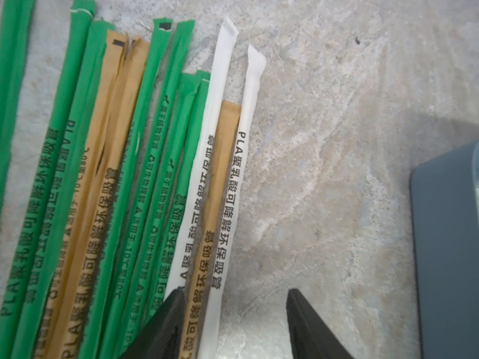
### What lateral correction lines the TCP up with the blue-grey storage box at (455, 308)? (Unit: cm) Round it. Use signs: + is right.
13

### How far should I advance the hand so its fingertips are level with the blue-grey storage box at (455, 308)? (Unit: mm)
10

